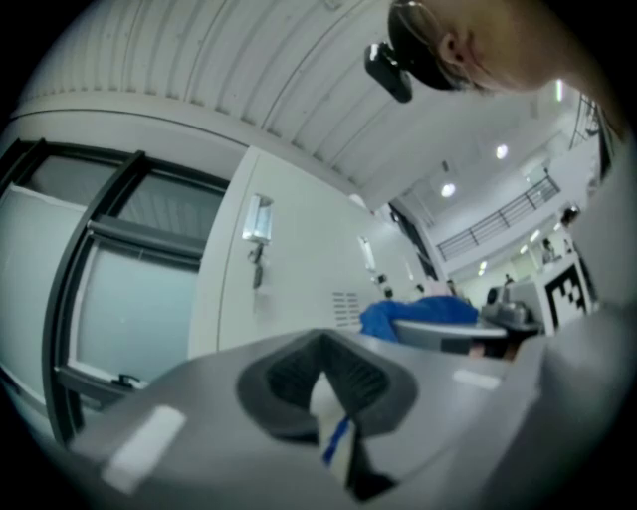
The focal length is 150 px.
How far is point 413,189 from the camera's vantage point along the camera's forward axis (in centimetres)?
427.3

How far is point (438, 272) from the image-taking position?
506.2 cm

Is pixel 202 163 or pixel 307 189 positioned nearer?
pixel 307 189

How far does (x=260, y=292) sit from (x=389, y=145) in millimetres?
1733

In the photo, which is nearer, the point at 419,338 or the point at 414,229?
the point at 419,338

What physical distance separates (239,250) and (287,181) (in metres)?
0.221

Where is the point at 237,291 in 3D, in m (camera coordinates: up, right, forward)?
(-0.045, -0.102, 0.170)

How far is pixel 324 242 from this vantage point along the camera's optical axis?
1.034 ft

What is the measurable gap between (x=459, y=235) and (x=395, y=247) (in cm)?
696.8

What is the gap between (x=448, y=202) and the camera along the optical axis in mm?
4767

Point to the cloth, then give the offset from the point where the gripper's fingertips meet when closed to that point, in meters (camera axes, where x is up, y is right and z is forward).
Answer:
(414,317), offset (-0.007, 0.084, 0.015)

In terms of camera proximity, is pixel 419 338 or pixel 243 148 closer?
pixel 419 338

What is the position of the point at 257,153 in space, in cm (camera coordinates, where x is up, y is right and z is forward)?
(24.9, -15.4, 31.3)

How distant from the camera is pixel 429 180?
13.088 feet

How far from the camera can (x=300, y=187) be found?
353 millimetres

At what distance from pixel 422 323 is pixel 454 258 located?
7.368 metres

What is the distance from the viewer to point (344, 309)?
0.264 m

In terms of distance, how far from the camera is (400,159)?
1282mm
